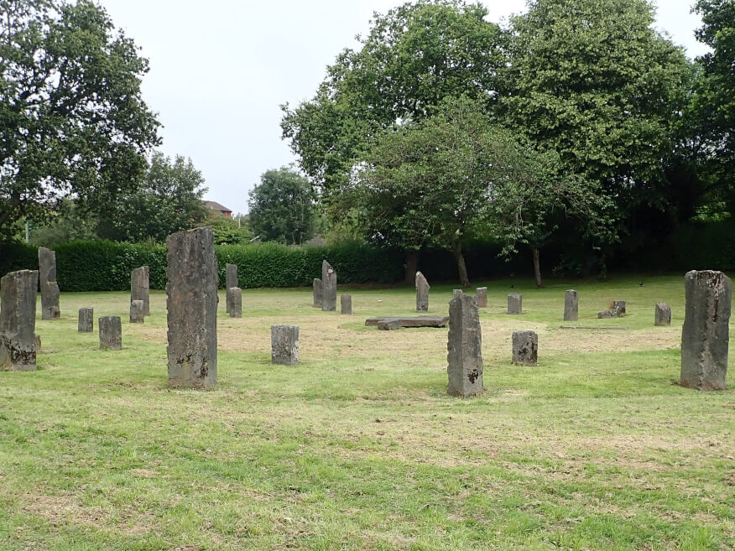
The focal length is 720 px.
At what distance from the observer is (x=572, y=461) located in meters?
6.26

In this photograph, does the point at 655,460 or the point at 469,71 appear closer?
the point at 655,460

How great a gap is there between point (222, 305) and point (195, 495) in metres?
22.1

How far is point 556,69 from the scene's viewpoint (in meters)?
32.0

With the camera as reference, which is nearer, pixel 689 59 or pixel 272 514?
pixel 272 514

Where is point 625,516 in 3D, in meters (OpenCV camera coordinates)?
(1.84, 1.72, 5.01)

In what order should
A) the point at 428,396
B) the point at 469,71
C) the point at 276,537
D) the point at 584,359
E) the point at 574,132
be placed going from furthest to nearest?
1. the point at 469,71
2. the point at 574,132
3. the point at 584,359
4. the point at 428,396
5. the point at 276,537

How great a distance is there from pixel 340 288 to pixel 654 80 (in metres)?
19.5

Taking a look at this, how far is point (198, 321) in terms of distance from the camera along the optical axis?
9.91 metres

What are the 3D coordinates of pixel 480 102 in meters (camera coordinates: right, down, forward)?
(5.29, -8.06, 33.74)

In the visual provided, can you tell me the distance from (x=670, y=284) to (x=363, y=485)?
28889mm

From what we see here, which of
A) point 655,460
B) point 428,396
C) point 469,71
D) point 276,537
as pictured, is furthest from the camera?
point 469,71

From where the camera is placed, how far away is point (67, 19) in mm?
35113

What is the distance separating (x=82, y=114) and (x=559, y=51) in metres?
22.6

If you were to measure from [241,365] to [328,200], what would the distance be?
83.9 ft

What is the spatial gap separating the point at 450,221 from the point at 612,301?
841 cm

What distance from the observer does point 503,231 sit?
1195 inches

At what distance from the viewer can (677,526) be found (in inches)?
189

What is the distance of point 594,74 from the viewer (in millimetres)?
31159

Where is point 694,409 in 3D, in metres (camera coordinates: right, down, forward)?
(3.92, 1.61, 8.42)

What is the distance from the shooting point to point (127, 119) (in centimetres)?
3616

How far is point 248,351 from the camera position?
46.0 feet

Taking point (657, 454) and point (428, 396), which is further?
point (428, 396)
